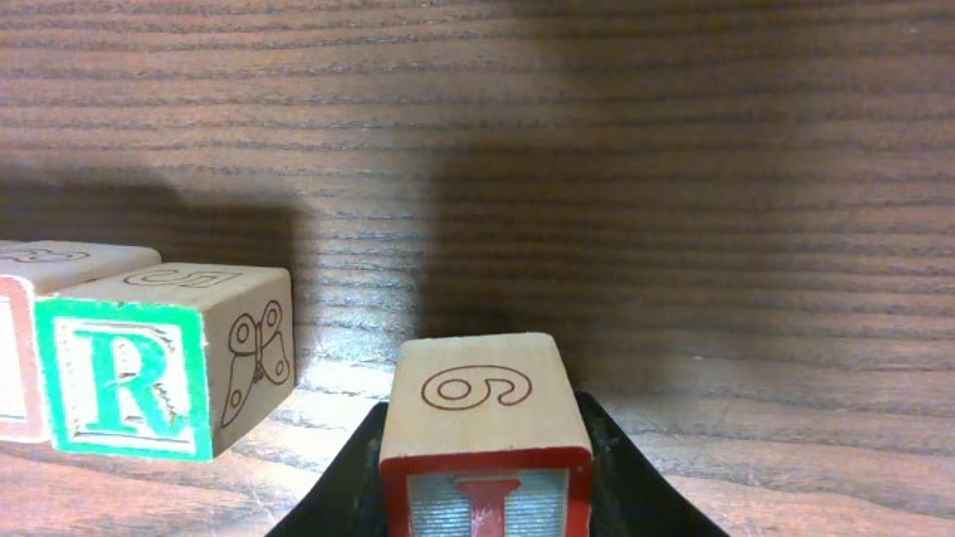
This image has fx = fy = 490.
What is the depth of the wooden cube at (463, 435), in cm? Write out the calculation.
Real size ≈ 3.0 cm
Endpoints: (384, 435), (587, 435)
Apparent size = 587 − 384 = 203 px
Depth = focal length × real size ÷ apparent size = 490 × 3.0 ÷ 203 = 7.2 cm
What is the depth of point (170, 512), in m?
0.12
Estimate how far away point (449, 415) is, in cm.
7.4
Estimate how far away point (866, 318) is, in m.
0.09
